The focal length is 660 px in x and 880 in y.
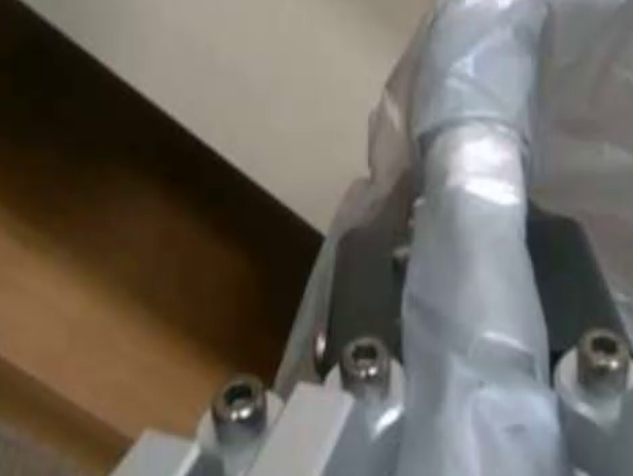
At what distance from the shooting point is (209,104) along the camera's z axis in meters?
0.371

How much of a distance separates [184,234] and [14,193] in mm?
144

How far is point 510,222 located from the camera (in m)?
0.120

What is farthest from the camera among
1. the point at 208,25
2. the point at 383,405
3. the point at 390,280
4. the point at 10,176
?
the point at 10,176

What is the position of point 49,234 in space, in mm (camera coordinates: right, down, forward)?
(-213, -3, 570)

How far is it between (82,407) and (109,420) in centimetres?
2.1

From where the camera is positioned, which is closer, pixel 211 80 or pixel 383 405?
pixel 383 405

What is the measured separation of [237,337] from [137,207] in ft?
0.419

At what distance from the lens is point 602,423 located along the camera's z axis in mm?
95

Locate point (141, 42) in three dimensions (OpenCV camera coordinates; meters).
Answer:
(-0.091, -0.078, 0.360)

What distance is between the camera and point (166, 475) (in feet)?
0.299

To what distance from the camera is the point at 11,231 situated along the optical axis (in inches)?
21.80

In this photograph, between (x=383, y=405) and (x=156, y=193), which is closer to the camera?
(x=383, y=405)

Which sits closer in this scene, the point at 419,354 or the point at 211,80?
the point at 419,354

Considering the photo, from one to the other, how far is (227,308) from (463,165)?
519mm

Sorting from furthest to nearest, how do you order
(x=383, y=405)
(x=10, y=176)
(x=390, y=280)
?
(x=10, y=176) → (x=390, y=280) → (x=383, y=405)

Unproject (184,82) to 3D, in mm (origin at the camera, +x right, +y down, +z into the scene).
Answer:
(-70, -63, 368)

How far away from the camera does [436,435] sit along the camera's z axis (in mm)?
101

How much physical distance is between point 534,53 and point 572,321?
0.188 ft

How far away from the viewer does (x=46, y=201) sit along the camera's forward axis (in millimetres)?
582

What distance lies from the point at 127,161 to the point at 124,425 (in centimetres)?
20.3

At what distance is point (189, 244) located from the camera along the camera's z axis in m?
0.644

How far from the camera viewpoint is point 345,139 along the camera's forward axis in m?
0.366
